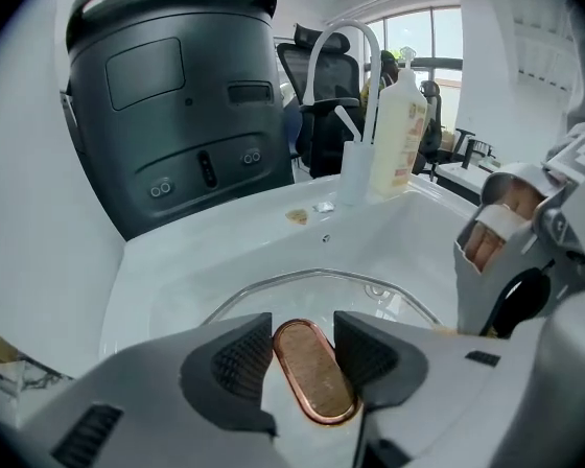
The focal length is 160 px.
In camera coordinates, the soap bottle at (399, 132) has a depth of 233 mm.
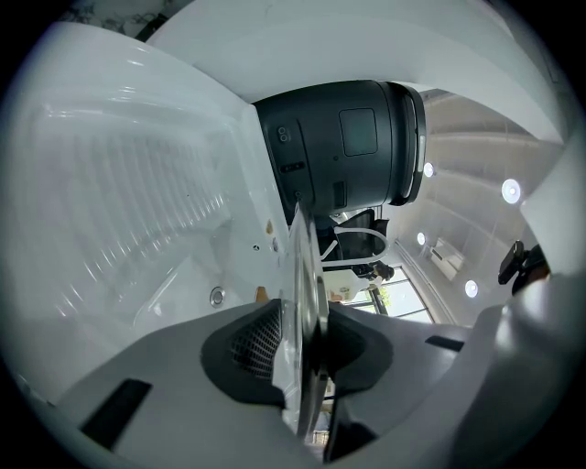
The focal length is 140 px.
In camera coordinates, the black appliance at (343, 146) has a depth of 415 mm.
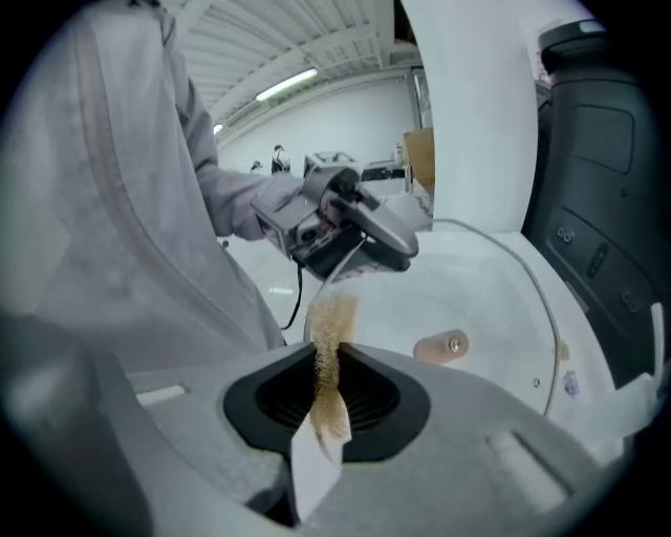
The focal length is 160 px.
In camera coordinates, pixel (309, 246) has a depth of 195 mm.
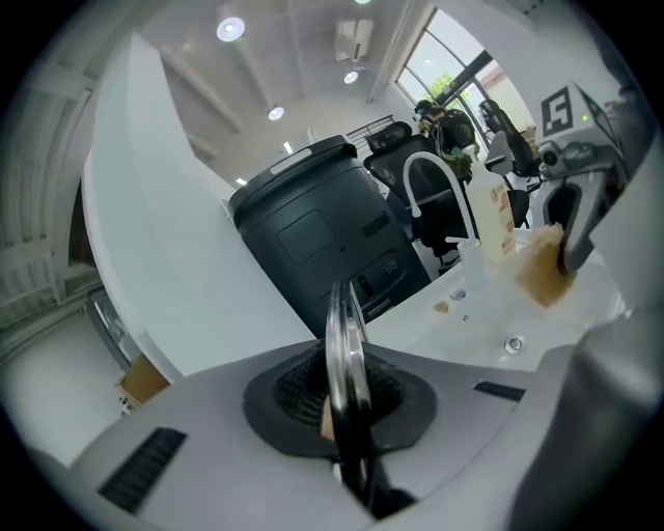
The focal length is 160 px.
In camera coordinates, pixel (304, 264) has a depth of 501 mm.
